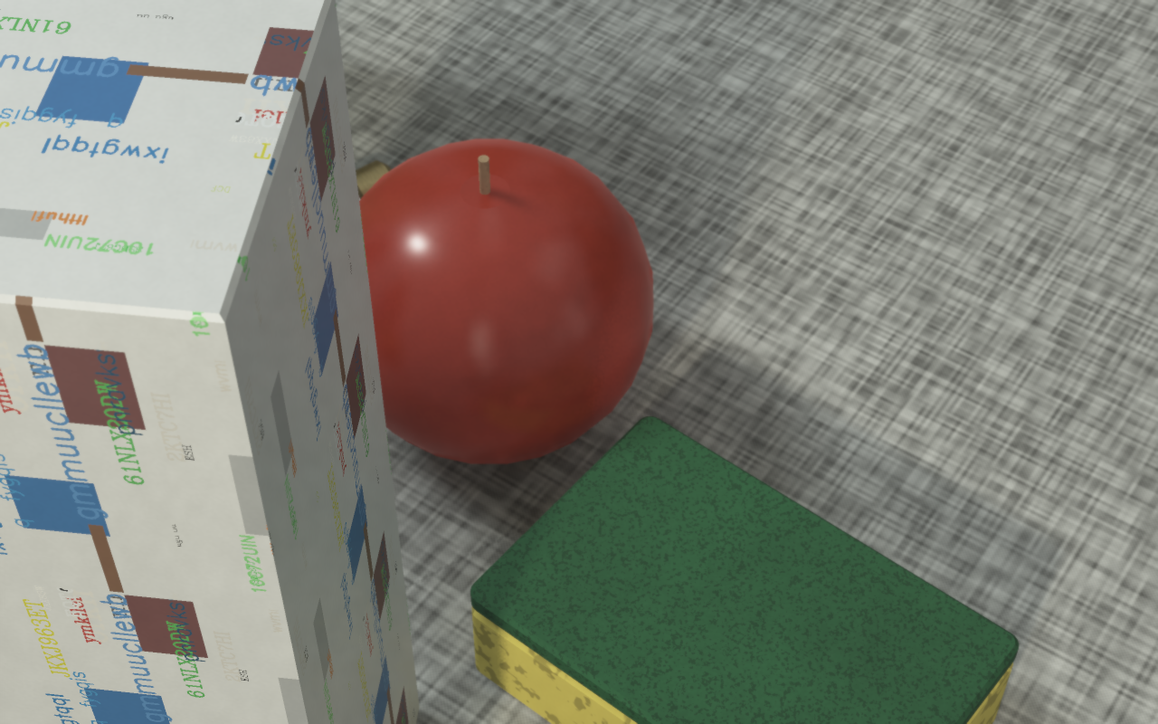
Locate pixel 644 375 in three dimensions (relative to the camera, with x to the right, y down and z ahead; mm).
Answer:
(18, 4, 497)

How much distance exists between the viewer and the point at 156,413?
247 millimetres

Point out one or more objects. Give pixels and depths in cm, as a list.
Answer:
- sponge [721,608]: 40.9 cm

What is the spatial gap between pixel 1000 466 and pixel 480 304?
0.481 feet

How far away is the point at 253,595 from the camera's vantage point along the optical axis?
0.278 meters

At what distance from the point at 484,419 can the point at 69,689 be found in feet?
0.487

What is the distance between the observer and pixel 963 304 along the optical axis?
20.24 inches

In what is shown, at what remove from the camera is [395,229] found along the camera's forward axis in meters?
0.433

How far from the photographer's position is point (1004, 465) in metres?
0.477

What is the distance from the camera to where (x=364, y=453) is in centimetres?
33.2

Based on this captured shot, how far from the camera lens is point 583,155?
554 millimetres

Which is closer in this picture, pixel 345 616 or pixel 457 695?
pixel 345 616

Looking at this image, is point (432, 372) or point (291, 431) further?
point (432, 372)

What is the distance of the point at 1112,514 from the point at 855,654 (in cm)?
10.2

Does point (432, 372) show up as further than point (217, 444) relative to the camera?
Yes

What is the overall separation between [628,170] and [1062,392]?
0.143 m

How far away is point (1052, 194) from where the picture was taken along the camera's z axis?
543mm

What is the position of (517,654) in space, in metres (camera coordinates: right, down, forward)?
(-0.014, 0.065, 0.414)
